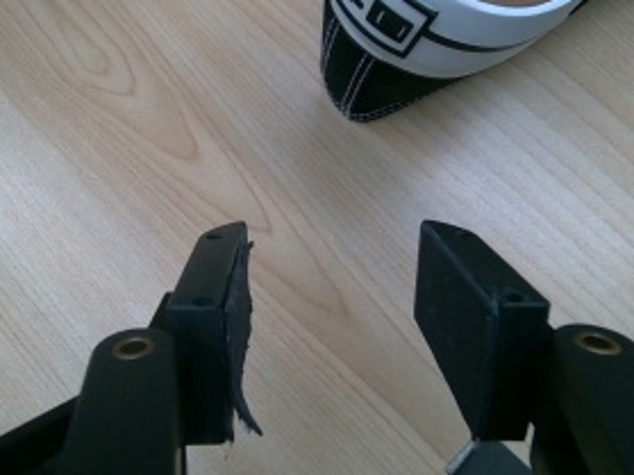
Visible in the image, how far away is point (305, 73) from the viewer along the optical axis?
189mm

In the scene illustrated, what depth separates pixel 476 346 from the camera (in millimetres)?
80

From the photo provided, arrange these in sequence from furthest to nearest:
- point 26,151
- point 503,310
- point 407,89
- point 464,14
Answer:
point 26,151
point 407,89
point 464,14
point 503,310

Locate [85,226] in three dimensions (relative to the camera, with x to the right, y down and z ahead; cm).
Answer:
(-8.3, -0.4, 17.3)

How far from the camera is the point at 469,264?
0.282 ft

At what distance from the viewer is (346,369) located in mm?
170

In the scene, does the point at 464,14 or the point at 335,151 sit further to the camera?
the point at 335,151

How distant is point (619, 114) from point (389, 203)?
9.7cm

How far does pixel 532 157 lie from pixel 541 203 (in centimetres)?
1.8

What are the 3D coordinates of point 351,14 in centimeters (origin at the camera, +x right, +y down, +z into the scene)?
(0.9, -5.7, 12.6)

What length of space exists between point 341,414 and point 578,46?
0.17m

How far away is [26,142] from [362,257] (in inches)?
5.19

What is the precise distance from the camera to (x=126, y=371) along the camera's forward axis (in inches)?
2.50

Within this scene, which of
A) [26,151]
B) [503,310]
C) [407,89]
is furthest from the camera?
[26,151]

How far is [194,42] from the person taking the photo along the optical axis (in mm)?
189

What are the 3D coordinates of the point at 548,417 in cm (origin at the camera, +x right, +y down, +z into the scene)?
(3.3, 2.5, 7.2)

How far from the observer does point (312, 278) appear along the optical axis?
0.574 feet

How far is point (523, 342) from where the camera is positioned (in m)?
0.07

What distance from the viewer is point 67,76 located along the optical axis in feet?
0.60

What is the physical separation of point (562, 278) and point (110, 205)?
0.539ft

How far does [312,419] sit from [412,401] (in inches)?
1.35

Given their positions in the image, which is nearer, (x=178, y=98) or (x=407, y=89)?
(x=407, y=89)
